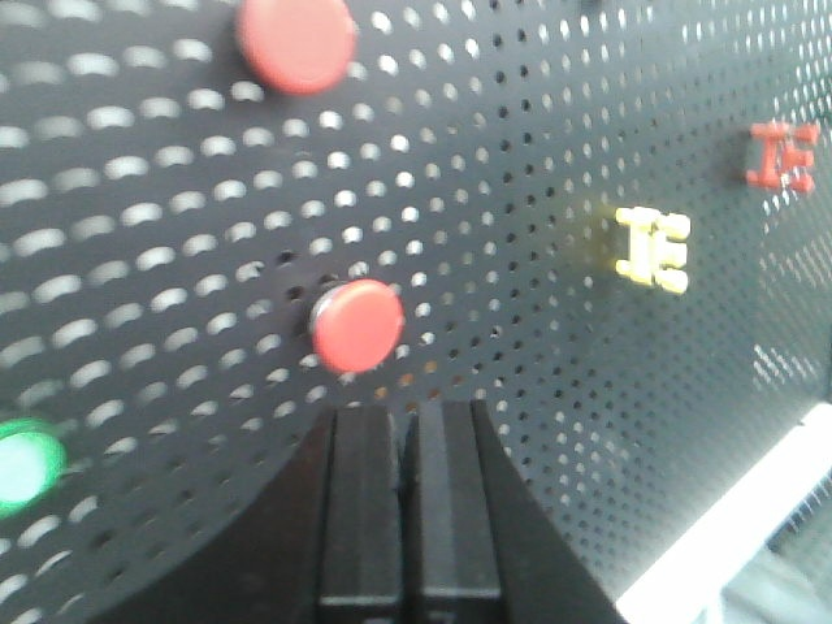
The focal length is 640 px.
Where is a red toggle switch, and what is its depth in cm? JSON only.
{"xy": [356, 324], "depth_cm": 25.4}
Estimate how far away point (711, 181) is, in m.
0.45
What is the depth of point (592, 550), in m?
0.46
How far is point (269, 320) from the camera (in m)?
0.26
